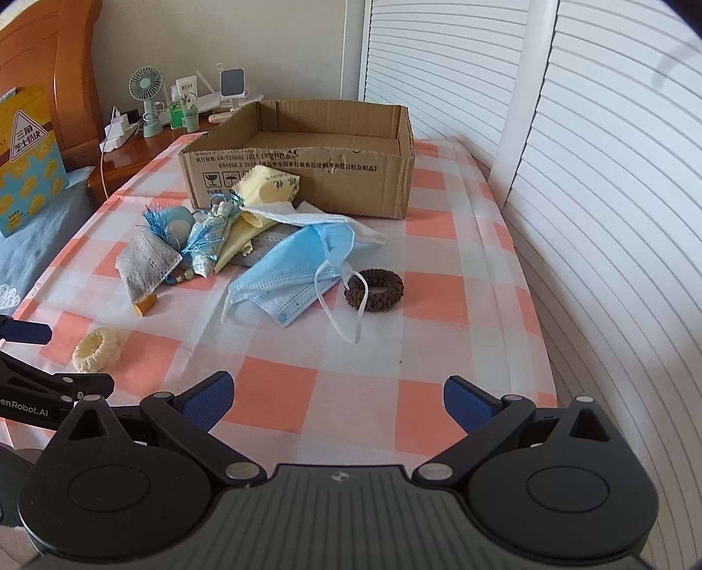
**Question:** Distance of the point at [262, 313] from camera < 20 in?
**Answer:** yes

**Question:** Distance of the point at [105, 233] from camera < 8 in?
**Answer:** no

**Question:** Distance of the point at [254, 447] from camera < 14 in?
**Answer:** yes

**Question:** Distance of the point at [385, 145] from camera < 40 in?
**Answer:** yes

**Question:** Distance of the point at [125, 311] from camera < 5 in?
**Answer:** no

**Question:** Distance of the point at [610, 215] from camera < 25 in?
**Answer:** yes

